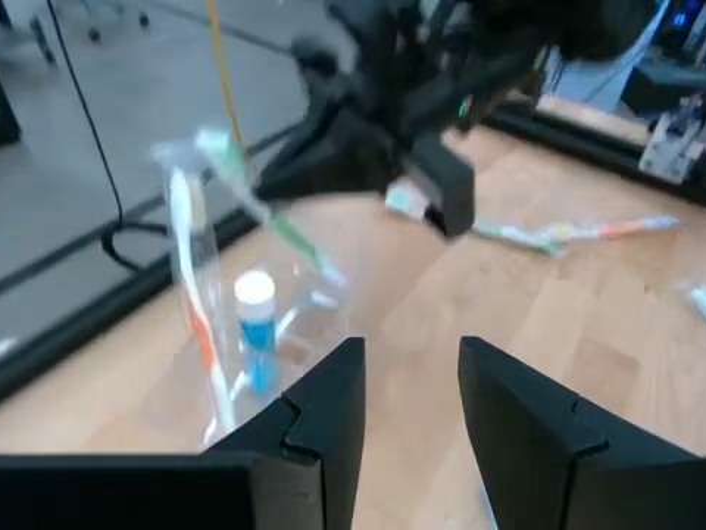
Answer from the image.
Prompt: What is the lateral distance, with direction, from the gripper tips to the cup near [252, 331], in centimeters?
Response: 7.8 cm left

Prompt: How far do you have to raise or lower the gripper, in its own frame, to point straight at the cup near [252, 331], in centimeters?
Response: 7.5 cm down

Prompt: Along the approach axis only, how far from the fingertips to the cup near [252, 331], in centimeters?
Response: approximately 15.5 cm

